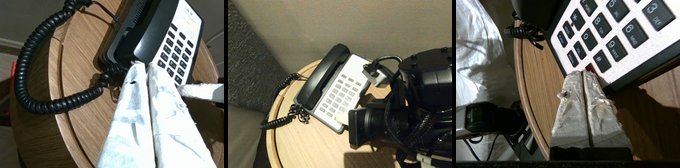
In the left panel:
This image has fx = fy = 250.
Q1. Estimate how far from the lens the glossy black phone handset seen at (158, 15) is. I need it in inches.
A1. 13.5 in or so.

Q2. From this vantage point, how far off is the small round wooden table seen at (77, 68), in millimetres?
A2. It's roughly 325 mm from the lens.

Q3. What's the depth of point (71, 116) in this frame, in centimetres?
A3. Roughly 29.7 cm.

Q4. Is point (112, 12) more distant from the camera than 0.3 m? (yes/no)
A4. yes

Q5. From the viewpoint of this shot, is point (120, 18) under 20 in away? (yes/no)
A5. yes

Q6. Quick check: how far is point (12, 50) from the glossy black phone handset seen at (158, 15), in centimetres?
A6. I get 65.2 cm.

